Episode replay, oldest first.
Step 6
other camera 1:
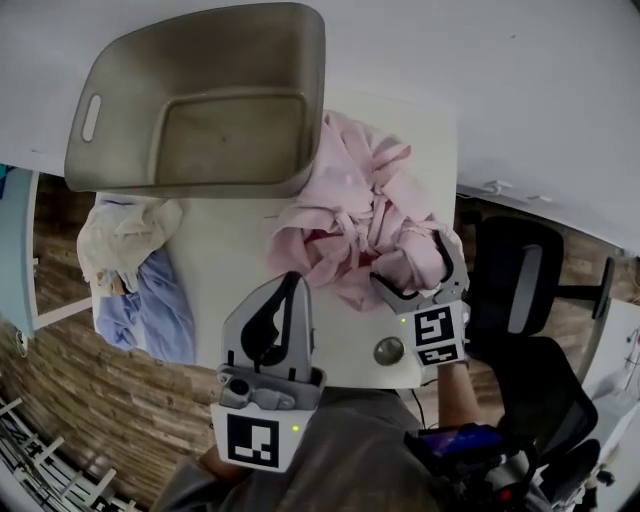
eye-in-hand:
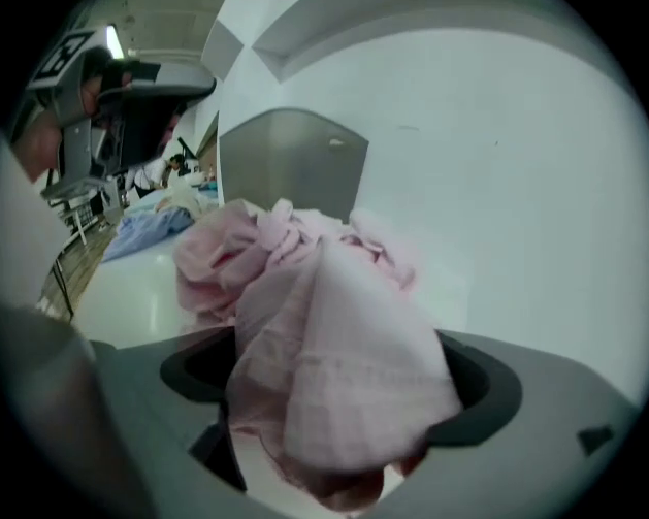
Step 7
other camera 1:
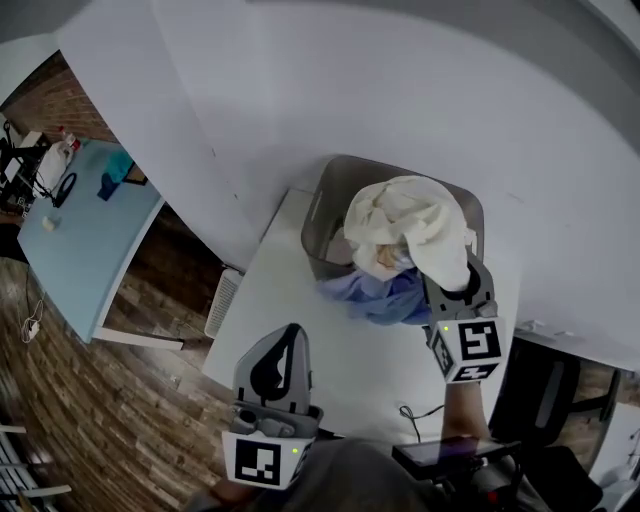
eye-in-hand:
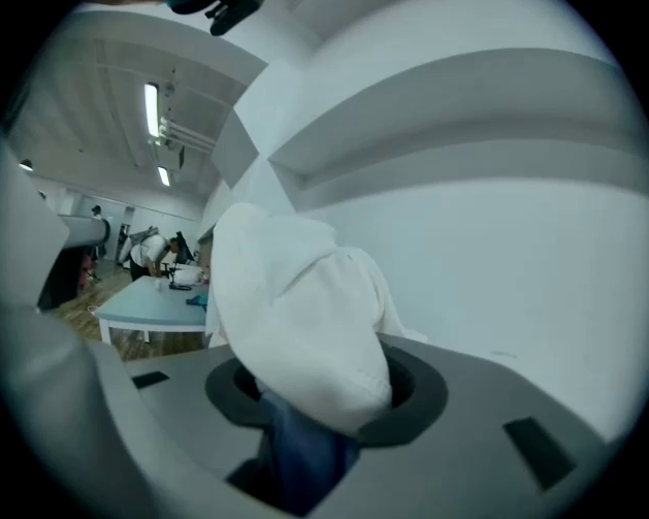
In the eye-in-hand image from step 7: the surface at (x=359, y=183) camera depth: 37.1 centimetres
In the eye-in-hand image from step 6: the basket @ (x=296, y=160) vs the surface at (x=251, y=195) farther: the surface at (x=251, y=195)
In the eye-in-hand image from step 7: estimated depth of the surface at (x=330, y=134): 32.9 centimetres
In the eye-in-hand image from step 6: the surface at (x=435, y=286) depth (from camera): 28.1 centimetres
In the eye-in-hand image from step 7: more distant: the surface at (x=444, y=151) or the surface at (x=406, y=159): the surface at (x=406, y=159)
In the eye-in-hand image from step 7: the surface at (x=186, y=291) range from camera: 103.7 centimetres
